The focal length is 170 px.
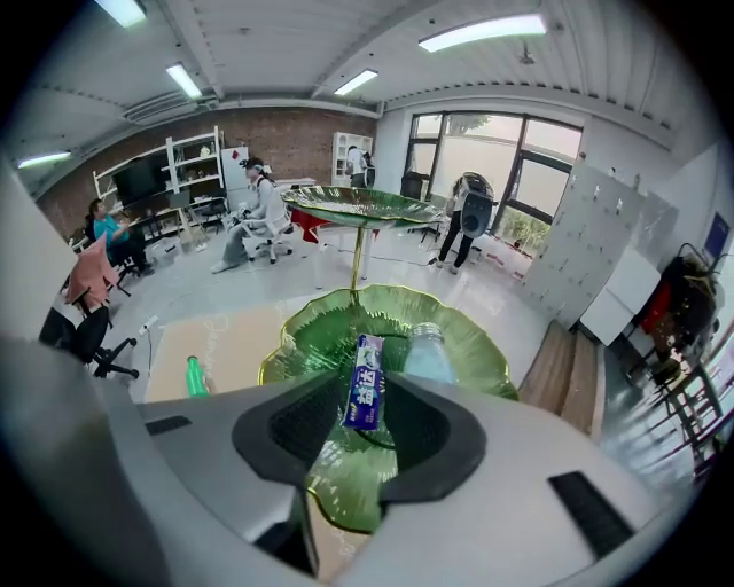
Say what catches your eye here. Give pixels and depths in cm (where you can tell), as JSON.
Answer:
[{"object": "green leaf dish", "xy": [481, 349], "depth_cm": 14.6}, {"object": "blue packet", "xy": [368, 388]}]

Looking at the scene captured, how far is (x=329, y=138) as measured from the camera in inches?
137.33

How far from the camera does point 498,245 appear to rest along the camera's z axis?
2.276 metres

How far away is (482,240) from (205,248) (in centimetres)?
447.7

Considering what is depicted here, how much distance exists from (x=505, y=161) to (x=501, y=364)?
3617mm

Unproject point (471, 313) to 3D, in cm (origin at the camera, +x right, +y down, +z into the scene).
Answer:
(107.1, 24.0, 155.4)

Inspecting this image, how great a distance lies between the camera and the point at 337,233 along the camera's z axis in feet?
4.736

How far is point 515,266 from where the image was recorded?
6.804ft

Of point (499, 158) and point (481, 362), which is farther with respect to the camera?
point (499, 158)

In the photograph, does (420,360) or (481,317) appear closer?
(420,360)

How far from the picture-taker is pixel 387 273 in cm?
200.8

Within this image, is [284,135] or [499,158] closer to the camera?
[499,158]

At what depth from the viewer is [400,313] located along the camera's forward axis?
7.09 inches

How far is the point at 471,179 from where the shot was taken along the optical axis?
1.503 m

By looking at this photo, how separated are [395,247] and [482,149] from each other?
97.90 inches

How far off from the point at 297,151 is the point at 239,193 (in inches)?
67.21

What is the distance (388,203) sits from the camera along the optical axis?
22.2 cm

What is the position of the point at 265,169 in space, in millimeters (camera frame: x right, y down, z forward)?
(-2268, -2778, 3217)
